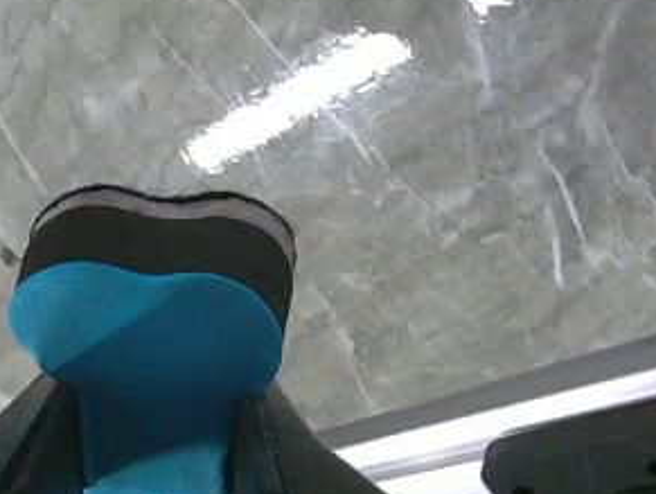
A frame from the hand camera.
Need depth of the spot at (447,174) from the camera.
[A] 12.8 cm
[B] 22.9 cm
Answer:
B
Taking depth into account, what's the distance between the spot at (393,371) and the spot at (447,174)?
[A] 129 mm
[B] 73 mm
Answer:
B
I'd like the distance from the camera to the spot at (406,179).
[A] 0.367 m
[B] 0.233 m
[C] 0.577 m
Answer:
B
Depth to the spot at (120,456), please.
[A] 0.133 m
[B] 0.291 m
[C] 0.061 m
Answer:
A
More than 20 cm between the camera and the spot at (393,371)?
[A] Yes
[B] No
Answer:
A
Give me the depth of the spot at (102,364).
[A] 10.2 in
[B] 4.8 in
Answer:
B
